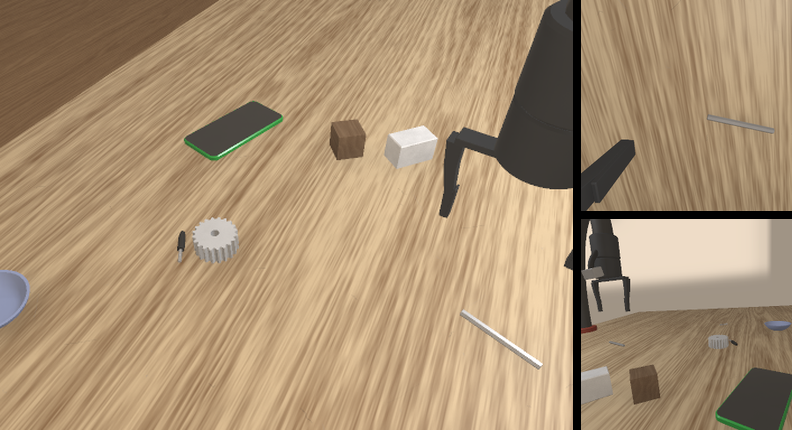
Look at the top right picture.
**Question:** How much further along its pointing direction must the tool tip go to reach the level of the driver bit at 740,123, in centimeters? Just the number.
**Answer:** 10.1

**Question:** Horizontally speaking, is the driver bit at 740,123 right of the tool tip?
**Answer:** yes

